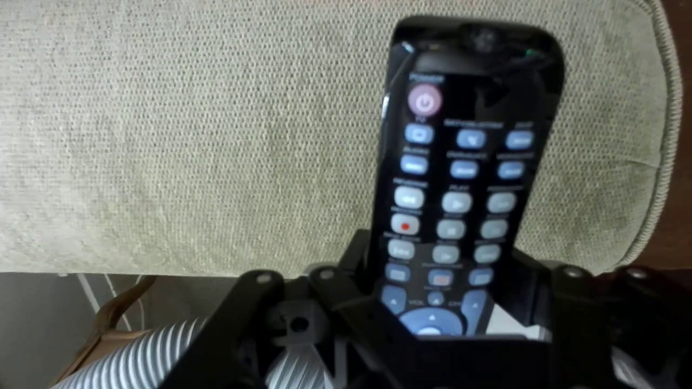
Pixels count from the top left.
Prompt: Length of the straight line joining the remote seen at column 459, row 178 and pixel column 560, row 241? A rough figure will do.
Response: About 7 inches.

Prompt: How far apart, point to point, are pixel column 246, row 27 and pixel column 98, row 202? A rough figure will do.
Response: About 6 inches.

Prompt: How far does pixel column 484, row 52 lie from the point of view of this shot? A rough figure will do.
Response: About 4 inches.

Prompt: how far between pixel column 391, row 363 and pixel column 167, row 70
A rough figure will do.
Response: About 9 inches.

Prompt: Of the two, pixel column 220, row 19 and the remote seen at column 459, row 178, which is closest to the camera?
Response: The remote seen at column 459, row 178.

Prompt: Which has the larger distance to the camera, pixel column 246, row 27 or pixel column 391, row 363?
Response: Pixel column 246, row 27.

